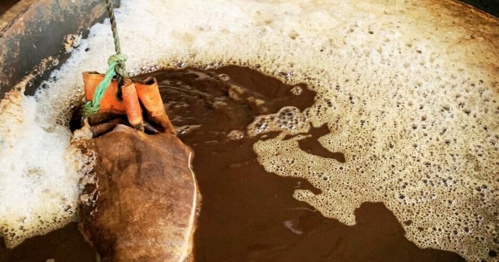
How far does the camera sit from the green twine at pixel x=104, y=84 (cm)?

169.3 cm or so.

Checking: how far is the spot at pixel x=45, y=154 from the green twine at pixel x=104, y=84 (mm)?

approx 336 mm

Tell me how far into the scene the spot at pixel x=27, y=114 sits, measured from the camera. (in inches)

It's 77.1 in away.

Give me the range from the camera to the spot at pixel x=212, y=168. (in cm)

191.8 cm, roughly.

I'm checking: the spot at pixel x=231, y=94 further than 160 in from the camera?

Nope.

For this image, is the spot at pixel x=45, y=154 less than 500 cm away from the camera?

Yep.

